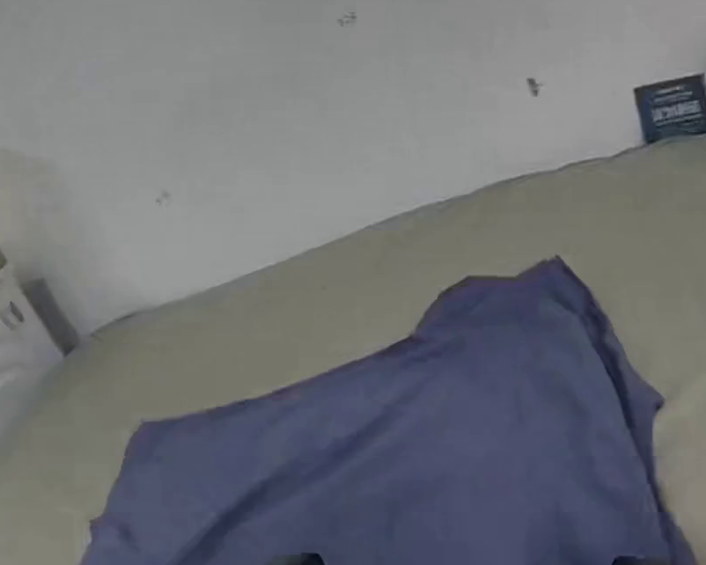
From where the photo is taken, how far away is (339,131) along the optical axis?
1.153 m

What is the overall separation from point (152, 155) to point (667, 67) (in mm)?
1283

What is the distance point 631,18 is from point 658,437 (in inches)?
38.74

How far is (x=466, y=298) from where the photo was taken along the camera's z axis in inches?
21.61

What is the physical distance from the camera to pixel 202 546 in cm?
42.4

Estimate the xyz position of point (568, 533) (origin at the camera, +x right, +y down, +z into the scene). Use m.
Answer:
(0.135, 0.164, 0.275)

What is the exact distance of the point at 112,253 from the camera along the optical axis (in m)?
1.453

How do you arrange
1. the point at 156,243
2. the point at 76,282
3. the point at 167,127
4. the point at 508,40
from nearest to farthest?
the point at 508,40, the point at 167,127, the point at 156,243, the point at 76,282

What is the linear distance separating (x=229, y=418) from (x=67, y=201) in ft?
3.840

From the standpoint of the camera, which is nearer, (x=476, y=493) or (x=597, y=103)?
(x=476, y=493)

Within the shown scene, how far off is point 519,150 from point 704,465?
0.928 m

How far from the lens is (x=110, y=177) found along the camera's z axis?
1.341 meters

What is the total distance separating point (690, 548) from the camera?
0.224 meters

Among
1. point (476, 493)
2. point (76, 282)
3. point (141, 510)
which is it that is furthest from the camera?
point (76, 282)

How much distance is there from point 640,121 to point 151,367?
3.833ft

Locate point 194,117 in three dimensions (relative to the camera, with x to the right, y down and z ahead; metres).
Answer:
(-0.410, -0.416, 1.213)

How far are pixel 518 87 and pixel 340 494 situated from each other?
0.947 m

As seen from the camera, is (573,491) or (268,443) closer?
(573,491)

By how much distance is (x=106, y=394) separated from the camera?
93.8 centimetres

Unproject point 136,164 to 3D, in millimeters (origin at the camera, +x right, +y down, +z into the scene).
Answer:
(-606, -330, 1307)

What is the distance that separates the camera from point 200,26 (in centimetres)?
110.8

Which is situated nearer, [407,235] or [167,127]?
[407,235]

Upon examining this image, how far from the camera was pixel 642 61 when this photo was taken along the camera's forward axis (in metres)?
0.922
